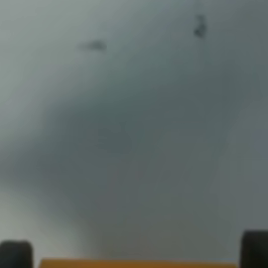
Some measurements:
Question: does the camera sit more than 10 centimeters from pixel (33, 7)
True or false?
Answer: true

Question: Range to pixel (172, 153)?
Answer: 16.7 centimeters

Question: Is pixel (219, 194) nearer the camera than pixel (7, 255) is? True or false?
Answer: false

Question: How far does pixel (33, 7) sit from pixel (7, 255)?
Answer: 7.2 centimeters

